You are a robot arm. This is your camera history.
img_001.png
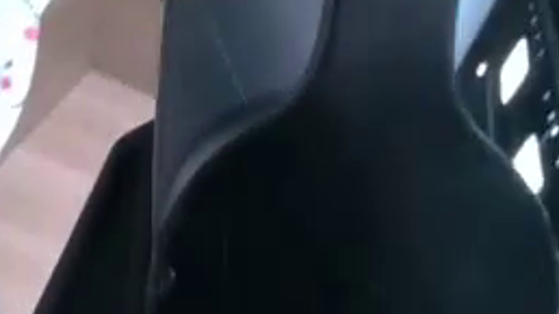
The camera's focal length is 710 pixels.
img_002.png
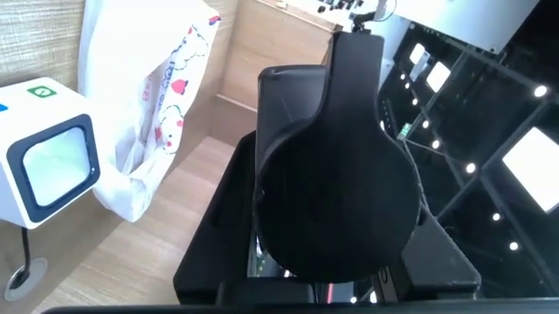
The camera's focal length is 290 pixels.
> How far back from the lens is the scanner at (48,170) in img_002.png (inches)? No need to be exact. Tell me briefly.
Roughly 11 inches.
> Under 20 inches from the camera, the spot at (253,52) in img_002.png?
no
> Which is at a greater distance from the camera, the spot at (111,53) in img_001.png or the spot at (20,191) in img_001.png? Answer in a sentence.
The spot at (111,53) in img_001.png is deeper.
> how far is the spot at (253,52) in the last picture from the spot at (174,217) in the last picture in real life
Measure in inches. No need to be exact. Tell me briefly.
Just about 18 inches.
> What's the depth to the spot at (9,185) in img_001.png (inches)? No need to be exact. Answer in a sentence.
It's about 28 inches away.
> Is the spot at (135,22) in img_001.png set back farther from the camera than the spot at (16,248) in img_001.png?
yes
